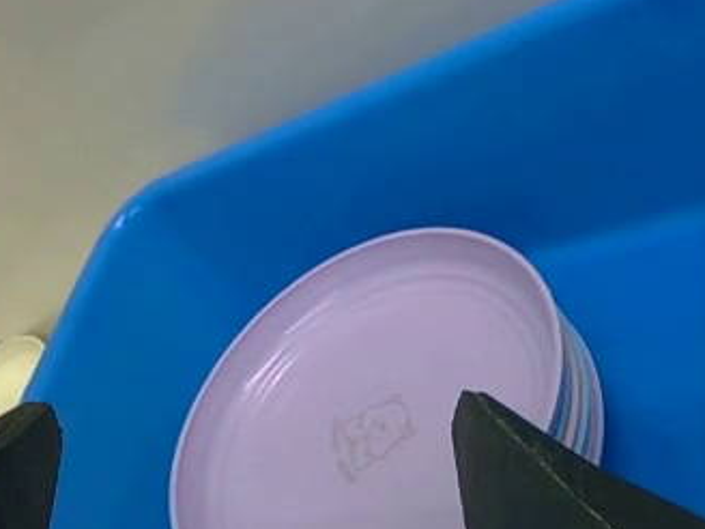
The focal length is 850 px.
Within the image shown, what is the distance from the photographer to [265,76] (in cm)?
48.9

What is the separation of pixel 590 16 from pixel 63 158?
0.354m

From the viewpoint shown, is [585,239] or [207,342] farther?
[207,342]

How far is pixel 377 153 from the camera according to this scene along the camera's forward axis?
457 mm

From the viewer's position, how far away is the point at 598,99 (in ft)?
1.310

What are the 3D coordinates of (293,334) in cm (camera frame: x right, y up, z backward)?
(-3.1, -3.7, -44.4)

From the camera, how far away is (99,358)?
1.578 feet

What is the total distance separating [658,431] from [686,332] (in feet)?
0.164

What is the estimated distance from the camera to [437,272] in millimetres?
414

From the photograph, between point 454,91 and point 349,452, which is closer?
point 349,452

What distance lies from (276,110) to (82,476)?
0.237 meters

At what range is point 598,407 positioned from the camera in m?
0.346

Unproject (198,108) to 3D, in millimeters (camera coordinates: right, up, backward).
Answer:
(-94, 94, -515)

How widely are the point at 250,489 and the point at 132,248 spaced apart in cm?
19.2

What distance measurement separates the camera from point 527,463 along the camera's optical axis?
107mm

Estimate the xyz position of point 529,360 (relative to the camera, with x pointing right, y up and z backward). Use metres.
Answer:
(0.071, -0.039, -0.346)

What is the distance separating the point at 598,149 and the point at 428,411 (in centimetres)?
15.3

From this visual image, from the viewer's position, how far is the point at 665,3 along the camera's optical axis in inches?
14.20

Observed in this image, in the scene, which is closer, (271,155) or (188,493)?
(188,493)

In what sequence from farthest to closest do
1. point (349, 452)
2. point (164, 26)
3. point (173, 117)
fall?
point (173, 117), point (164, 26), point (349, 452)

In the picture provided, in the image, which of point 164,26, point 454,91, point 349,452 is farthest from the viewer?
point 164,26

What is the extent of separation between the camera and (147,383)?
19.65 inches

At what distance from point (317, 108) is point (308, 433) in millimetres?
173
